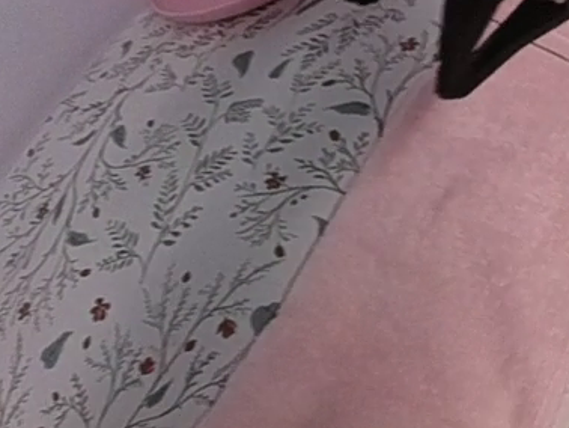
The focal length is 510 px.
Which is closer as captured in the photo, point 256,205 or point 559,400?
point 559,400

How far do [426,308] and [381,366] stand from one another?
3.6 cm

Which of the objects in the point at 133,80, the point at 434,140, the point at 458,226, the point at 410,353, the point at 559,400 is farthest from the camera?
the point at 133,80

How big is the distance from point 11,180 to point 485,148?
1.372 ft

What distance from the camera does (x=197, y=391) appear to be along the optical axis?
0.26m

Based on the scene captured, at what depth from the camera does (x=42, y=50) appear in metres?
0.47

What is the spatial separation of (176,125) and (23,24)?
8.81 inches

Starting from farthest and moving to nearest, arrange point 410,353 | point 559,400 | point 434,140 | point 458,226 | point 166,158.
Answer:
point 166,158, point 434,140, point 458,226, point 410,353, point 559,400

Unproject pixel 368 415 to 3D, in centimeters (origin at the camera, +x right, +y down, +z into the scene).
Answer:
(3.7, 9.3, 22.3)

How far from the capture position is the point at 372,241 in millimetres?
271

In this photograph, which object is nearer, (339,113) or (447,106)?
(447,106)

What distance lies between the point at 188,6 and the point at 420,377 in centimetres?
40.3

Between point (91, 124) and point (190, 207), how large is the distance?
0.17 m

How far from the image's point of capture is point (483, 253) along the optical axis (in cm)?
24.2

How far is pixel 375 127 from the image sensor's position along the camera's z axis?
12.35 inches

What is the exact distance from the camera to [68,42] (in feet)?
1.62

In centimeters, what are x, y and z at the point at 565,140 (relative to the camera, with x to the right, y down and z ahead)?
(15.7, -4.3, 25.8)

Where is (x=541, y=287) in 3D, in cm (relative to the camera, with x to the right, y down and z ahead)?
(12.3, 3.5, 22.3)

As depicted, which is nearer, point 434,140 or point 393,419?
point 393,419

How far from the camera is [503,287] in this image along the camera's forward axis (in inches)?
9.06

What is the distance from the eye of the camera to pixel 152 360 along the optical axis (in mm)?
285

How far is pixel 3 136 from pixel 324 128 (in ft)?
1.13

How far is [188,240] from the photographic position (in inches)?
12.70
